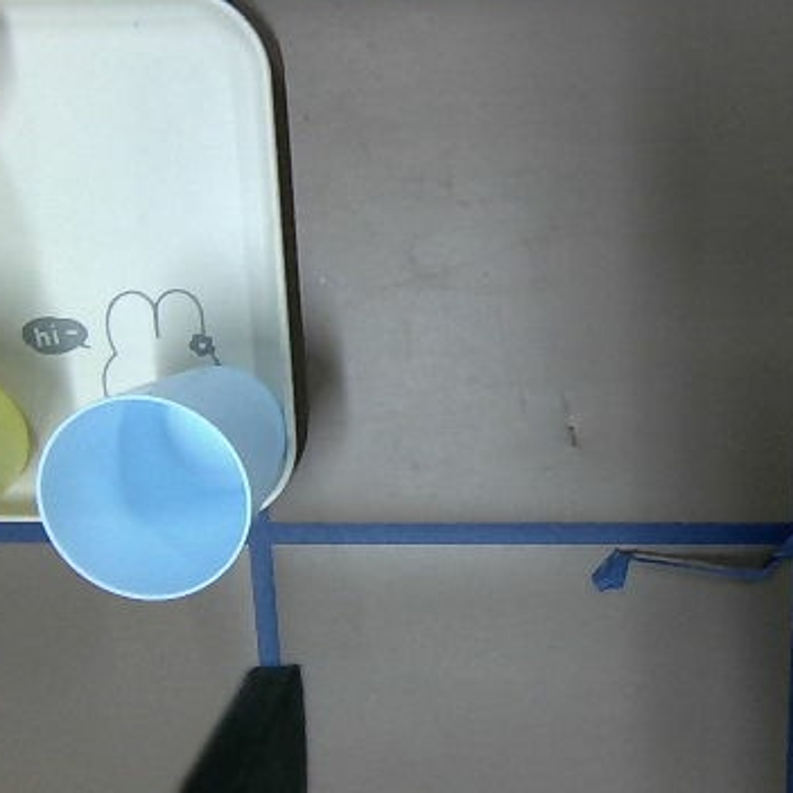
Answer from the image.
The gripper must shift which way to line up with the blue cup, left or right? left
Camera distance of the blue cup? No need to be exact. 435mm
